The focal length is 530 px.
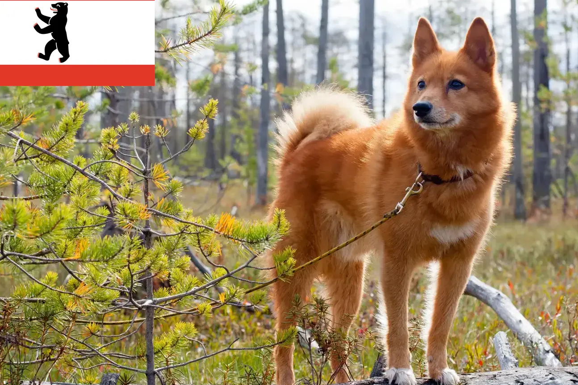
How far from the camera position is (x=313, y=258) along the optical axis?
327cm

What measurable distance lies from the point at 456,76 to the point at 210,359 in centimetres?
268

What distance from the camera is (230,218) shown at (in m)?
2.08

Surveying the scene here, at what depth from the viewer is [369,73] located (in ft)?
25.7

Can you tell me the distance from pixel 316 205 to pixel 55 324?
1587 millimetres

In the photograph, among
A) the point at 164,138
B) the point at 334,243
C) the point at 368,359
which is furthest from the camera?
the point at 368,359

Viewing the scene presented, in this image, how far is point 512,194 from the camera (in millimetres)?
19452

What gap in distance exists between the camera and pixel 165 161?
212 centimetres

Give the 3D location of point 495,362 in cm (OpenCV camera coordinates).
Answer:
(157, 129, 393)

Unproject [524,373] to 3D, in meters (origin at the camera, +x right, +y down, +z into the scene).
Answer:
(1.21, 0.93, 2.66)

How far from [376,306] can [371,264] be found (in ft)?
2.35

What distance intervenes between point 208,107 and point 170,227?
553 millimetres

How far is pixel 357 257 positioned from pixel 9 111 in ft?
6.99

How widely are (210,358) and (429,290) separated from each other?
6.09 feet

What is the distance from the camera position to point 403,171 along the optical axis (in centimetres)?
288

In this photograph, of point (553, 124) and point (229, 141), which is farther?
point (229, 141)

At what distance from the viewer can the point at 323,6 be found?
1415 centimetres

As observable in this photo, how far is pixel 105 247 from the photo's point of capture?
1.79 meters

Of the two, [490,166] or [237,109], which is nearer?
[490,166]

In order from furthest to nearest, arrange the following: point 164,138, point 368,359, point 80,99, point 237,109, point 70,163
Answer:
point 237,109, point 80,99, point 368,359, point 164,138, point 70,163

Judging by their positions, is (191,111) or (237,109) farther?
(191,111)

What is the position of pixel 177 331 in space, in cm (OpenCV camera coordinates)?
(-53, 66, 251)

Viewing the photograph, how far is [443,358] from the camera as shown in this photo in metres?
2.78
